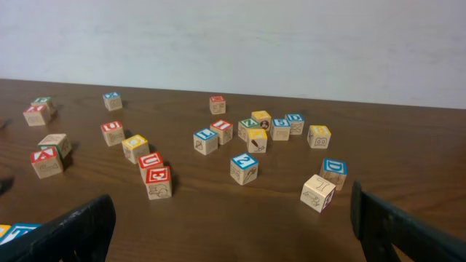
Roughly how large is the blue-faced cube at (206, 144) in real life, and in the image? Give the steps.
Actual size ≈ 4.5 cm
Opposite edges: (206, 128), (206, 154)
Size in the image = 154 - 128 = 26 px
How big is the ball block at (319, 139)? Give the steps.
Actual size ≈ 3.9 cm
Opposite edges: (319, 126), (319, 148)
Size in the image = 148 - 126 = 22 px
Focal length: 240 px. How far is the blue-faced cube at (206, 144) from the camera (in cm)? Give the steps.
Depth = focal length × actual size / size in the image = 240 × 4.5 / 26 = 41.5 cm
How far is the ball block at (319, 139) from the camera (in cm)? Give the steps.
Depth = focal length × actual size / size in the image = 240 × 3.9 / 22 = 42.5 cm
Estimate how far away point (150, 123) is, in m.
0.48
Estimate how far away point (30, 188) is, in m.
0.32
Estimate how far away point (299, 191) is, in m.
0.33
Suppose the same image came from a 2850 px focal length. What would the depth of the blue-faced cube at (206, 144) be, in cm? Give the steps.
Depth = focal length × actual size / size in the image = 2850 × 4.5 / 26 = 493.3 cm
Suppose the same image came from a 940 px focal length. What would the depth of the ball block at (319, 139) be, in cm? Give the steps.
Depth = focal length × actual size / size in the image = 940 × 3.9 / 22 = 166.6 cm
